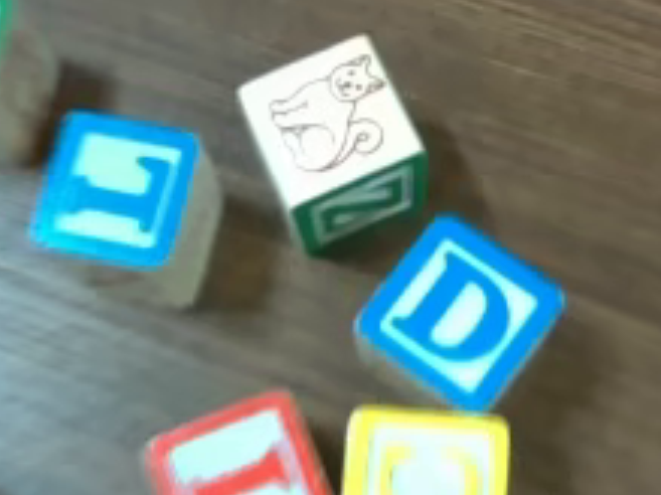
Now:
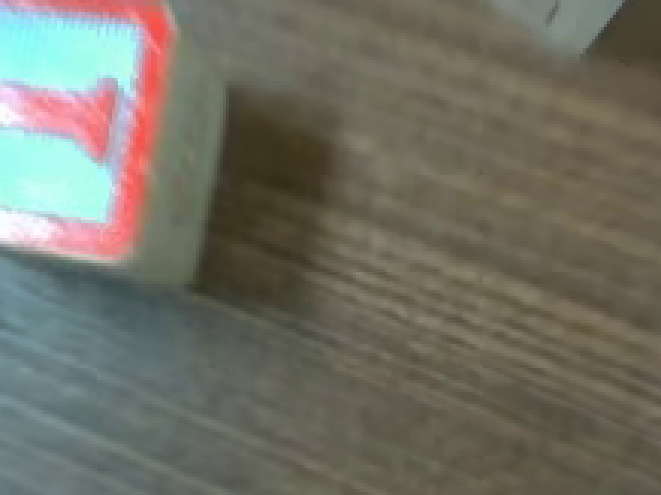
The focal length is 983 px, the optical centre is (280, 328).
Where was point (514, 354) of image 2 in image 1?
out of view
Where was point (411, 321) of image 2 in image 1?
out of view
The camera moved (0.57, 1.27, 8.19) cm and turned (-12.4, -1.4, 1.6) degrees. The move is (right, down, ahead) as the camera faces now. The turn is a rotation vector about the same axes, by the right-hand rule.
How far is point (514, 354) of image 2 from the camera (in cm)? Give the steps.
In image 1: out of view, so can't triangulate
Estimated depth ≈ 13.0 cm
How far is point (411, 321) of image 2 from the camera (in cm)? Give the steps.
In image 1: out of view, so can't triangulate
Estimated depth ≈ 13.2 cm
